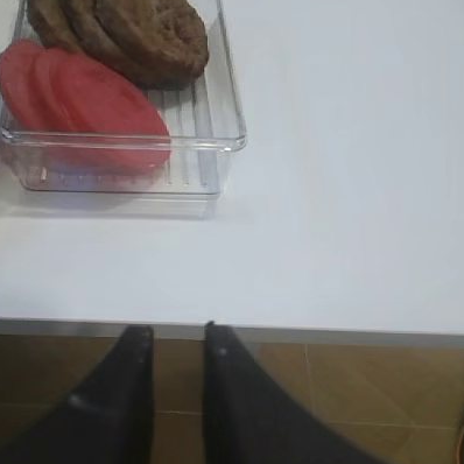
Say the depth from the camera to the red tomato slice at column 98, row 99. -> Approximately 332 millimetres.
